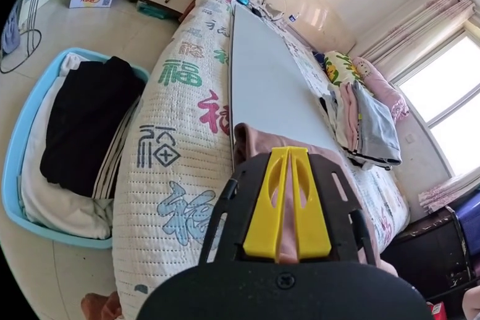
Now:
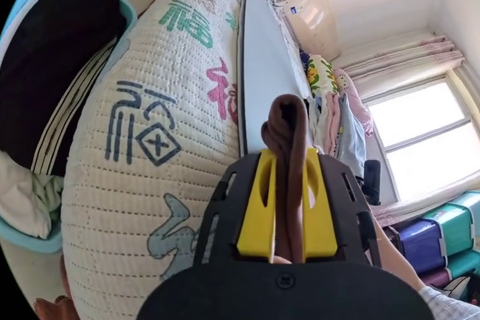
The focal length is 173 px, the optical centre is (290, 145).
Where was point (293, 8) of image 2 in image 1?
[291, 17]
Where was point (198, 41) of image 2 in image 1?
[189, 84]
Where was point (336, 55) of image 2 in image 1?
[353, 45]
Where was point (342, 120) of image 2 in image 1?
[359, 106]
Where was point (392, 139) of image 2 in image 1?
[432, 112]
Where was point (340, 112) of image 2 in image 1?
[355, 99]
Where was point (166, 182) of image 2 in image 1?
[171, 175]
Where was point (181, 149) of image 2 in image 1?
[180, 156]
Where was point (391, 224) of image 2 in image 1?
[447, 203]
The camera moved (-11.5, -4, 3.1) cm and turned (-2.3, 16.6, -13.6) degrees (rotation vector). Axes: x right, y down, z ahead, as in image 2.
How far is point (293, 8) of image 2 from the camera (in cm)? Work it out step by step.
Match in image 1: (291, 17)
Lens distortion: too large to triangulate
Estimated depth ≈ 136.7 cm
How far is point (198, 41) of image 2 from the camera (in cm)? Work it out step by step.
Match in image 1: (189, 84)
Lens distortion: too large to triangulate
Estimated depth ≈ 20.0 cm
